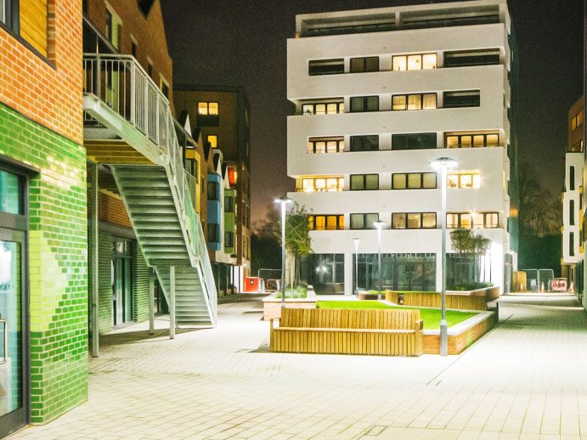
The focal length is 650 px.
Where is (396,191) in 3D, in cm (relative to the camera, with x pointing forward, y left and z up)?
(4911, -794, 219)

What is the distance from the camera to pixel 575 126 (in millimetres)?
58814

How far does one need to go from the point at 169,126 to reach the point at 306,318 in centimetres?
582

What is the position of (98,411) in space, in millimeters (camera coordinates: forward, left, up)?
(9158, 2639, -2622)

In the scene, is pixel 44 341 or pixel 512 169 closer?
pixel 44 341

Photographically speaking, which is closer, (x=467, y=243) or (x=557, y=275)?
(x=467, y=243)

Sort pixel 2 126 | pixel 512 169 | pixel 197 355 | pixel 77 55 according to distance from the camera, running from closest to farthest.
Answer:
pixel 2 126 → pixel 77 55 → pixel 197 355 → pixel 512 169

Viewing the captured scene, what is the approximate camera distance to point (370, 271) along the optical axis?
50.4 meters

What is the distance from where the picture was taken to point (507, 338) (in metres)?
17.8

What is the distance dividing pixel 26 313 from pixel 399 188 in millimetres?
43066

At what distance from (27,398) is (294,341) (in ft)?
24.9

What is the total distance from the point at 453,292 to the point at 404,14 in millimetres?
33295

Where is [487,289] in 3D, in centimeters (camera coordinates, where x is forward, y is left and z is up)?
(3128, -967, -346)

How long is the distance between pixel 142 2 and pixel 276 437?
22.2 m

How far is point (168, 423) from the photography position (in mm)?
8397

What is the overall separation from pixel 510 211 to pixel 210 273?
45.7 m

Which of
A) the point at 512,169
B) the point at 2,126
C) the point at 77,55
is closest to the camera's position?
the point at 2,126

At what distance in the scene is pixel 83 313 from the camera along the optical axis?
9478mm

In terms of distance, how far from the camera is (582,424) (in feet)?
25.3

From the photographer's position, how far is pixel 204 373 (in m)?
12.5

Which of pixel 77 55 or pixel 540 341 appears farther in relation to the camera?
pixel 540 341

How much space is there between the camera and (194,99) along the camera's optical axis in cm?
6187

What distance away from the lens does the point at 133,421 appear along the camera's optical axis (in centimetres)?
852
